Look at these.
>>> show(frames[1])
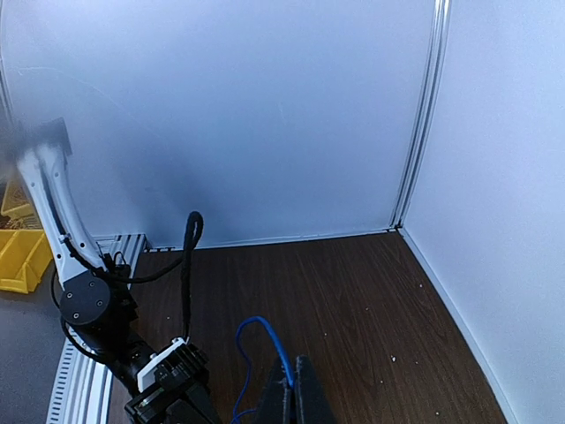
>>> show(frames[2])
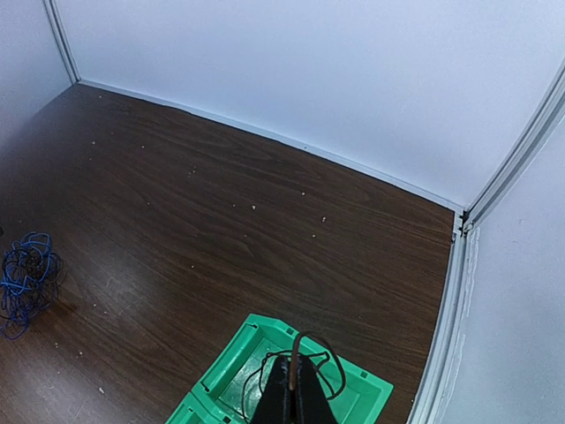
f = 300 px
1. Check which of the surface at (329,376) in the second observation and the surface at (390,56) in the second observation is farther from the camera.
The surface at (390,56) in the second observation
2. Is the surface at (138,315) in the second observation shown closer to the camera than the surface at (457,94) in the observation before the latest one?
Yes
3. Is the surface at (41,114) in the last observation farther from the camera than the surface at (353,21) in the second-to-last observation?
Yes
